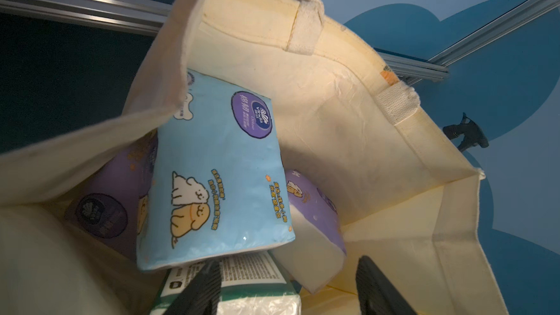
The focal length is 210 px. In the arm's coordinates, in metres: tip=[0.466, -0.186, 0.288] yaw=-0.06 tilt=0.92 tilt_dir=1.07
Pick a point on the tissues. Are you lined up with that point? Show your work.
Tissues: at (215, 170)
Going straight down, the gripper lands at: (247, 239)
Offset right in the image ≈ -0.025 m
Offset up in the image ≈ 0.042 m
Image right, in the arm's axes = (cos(yaw), sin(yaw)) = (cos(-0.06), sin(-0.06)) = (0.998, -0.060)
Image up, in the arm's axes = (-sin(yaw), cos(yaw)) = (0.060, 0.998)
Move = offset right × image right + offset up × image up = -0.025 × (0.998, -0.060) + 0.042 × (0.060, 0.998) = (-0.022, 0.043) m
New position = tip + move = (0.466, -0.186) + (-0.022, 0.043) = (0.444, -0.143) m
Distance to move = √((-0.022)² + 0.043²) = 0.048 m
Lined up (within 0.02 m)? 0.048 ≥ 0.02, so no
